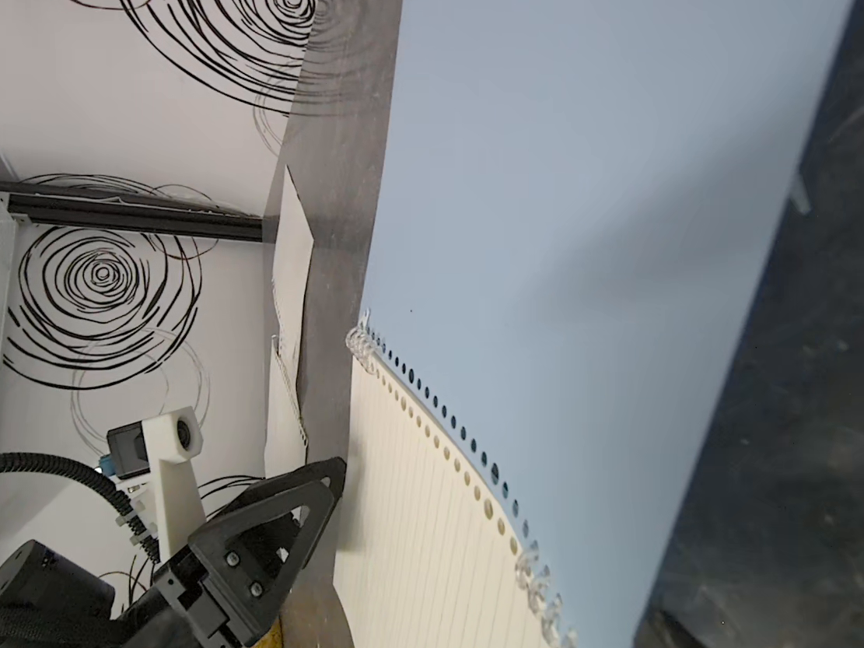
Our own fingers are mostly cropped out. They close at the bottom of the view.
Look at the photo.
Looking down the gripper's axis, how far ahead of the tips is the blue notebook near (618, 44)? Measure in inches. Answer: 3.5 inches
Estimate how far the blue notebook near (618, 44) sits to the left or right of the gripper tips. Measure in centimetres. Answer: 5.2 centimetres to the right
